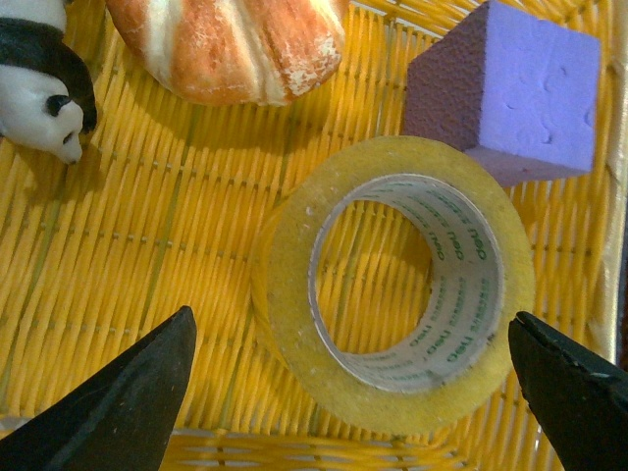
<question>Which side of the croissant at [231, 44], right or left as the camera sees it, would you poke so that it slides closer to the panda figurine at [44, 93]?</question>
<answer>right</answer>
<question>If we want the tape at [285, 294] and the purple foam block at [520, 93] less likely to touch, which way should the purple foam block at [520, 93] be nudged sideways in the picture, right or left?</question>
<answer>right</answer>
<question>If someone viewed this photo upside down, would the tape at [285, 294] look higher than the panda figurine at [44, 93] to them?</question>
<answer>yes</answer>
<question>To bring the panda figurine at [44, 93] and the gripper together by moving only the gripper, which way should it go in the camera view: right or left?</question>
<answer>left</answer>
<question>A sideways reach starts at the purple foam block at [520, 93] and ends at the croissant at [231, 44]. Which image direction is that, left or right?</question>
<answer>left</answer>
